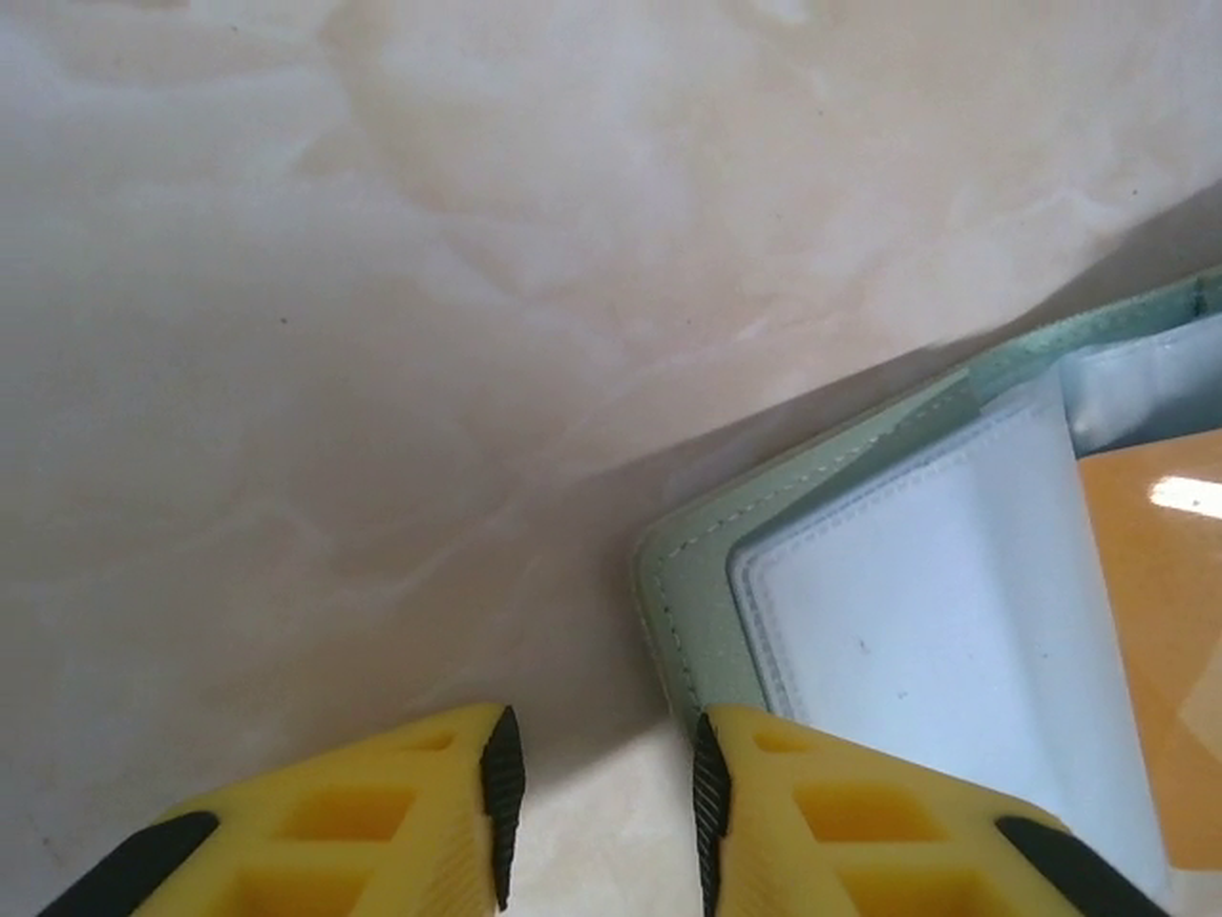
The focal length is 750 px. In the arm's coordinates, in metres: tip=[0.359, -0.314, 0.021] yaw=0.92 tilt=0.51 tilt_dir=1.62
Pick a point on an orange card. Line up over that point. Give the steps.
Orange card: at (1156, 612)
Spot straight below the gripper: (589, 722)
Error right in the picture ≈ 0.095 m
Error up in the picture ≈ 0.007 m
Picture right, in the arm's axes = (cos(yaw), sin(yaw)) = (cos(0.92), sin(0.92)) = (0.606, 0.796)
Picture up, in the arm's axes = (-sin(yaw), cos(yaw)) = (-0.796, 0.606)
Move = error right × picture right + error up × picture up = 0.095 × (0.606, 0.796) + 0.007 × (-0.796, 0.606) = (0.052, 0.080) m
New position = tip + move = (0.359, -0.314) + (0.052, 0.080) = (0.411, -0.234) m
Distance to move = √(0.052² + 0.080²) = 0.095 m
Lined up to begin with (within 0.02 m)? 0.095 ≥ 0.02, so no
